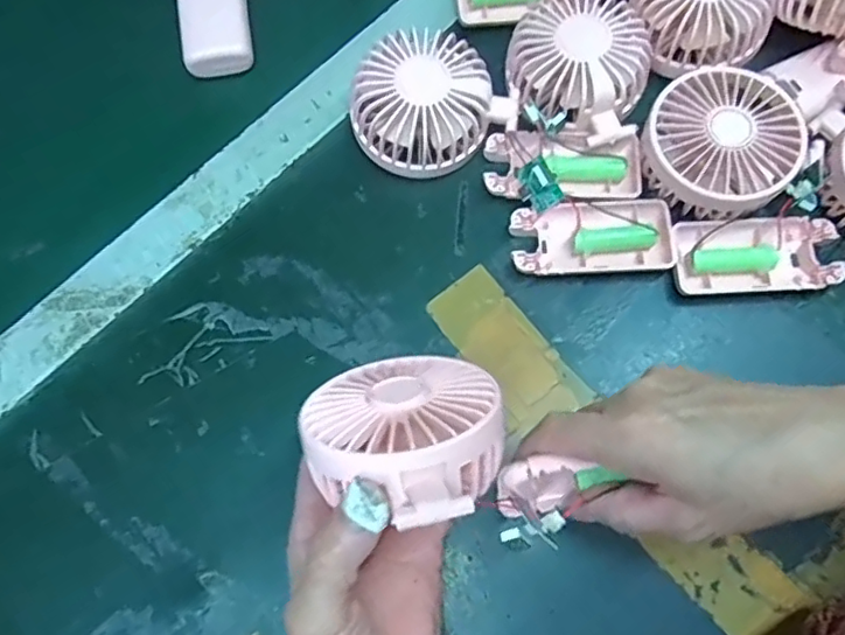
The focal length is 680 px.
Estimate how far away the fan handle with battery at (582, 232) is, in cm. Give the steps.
Endpoints: (509, 232), (672, 225)
Real size ≈ 9.6 cm
Size in the image = √((672 − 509)² + (232 − 225)²) = 163 px
Distance = focal length × real size ÷ size in the image = 680 × 9.6 ÷ 163 = 40.0 cm
